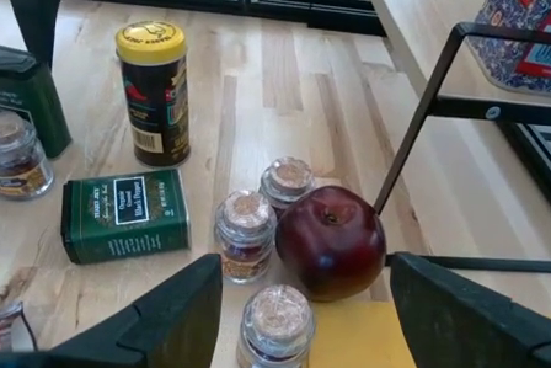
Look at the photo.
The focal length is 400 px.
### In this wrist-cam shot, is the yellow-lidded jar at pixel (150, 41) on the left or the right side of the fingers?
left

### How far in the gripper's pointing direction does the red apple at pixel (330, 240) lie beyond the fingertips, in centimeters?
11.2 cm

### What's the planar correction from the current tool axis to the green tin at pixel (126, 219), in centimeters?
left: 10.7 cm, then down: 4.5 cm

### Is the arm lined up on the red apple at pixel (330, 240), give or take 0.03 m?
no

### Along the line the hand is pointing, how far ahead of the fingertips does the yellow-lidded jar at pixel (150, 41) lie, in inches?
7.8 in

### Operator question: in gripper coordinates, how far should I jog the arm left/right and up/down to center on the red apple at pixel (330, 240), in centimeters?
right: 2.3 cm, then down: 4.3 cm

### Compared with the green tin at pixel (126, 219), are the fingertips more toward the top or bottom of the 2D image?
bottom

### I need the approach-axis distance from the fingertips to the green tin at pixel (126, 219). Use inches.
5.9 in

